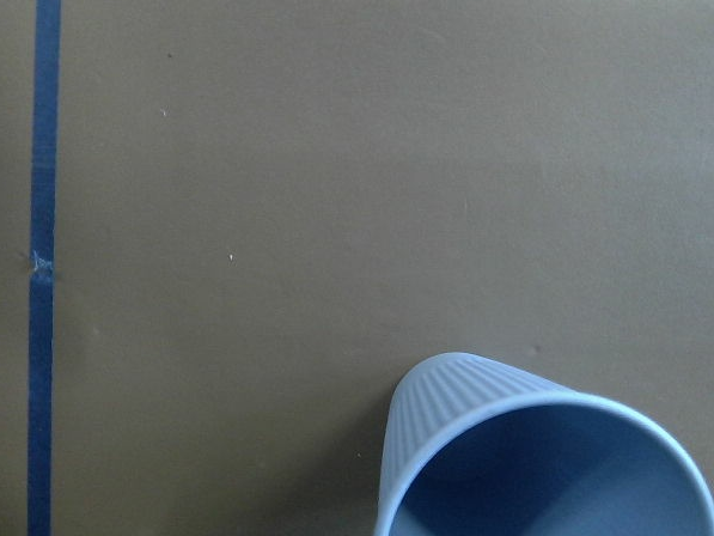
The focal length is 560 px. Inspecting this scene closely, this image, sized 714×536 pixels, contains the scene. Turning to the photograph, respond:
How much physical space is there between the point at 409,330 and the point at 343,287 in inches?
1.30

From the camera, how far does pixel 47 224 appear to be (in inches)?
8.87

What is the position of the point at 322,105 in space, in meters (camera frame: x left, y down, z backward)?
(0.014, -0.066, -0.227)

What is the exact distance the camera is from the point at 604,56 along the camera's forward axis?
230 millimetres

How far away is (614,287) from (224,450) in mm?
177

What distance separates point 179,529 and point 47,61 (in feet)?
0.656

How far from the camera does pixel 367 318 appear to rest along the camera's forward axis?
232 millimetres

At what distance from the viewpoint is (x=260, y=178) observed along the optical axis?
0.228 meters

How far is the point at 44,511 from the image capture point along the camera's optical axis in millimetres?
231

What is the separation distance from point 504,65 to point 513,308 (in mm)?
100

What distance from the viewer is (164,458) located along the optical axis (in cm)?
23.1

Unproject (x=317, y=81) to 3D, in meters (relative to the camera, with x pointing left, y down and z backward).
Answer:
(0.016, -0.076, -0.227)

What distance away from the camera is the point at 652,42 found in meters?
0.231

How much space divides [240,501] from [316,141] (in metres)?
0.154

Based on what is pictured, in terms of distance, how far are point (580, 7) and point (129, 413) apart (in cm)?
25.0

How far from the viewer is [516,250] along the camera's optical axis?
233 mm

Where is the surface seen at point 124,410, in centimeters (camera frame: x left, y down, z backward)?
(9.6, 5.9, -23.0)

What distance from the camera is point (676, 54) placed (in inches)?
9.11
